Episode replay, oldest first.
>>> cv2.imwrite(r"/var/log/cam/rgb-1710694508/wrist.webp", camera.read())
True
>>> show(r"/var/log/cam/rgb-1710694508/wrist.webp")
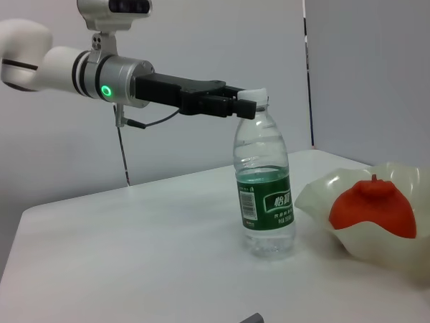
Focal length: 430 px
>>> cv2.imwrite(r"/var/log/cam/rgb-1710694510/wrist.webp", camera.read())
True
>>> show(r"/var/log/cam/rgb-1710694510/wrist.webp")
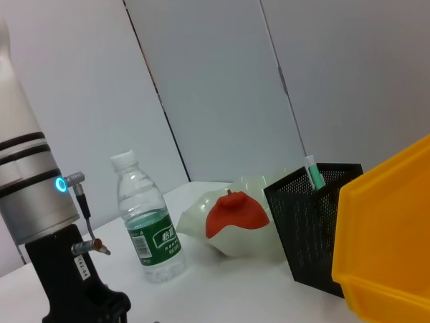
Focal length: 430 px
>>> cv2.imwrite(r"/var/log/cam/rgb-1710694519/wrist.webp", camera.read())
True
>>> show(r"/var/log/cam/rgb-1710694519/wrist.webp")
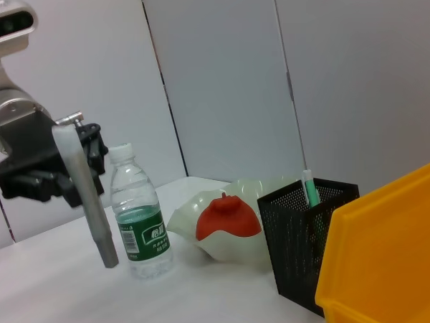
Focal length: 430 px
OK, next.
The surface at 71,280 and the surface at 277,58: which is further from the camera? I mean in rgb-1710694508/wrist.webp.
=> the surface at 277,58
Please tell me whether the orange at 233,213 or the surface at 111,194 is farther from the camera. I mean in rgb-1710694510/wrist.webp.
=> the surface at 111,194
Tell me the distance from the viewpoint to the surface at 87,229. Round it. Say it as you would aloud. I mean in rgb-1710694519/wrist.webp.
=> eighty-four centimetres
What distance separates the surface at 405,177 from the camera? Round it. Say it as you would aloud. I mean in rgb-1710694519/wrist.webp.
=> thirty-eight centimetres
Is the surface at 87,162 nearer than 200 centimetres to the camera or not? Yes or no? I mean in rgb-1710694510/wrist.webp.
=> yes
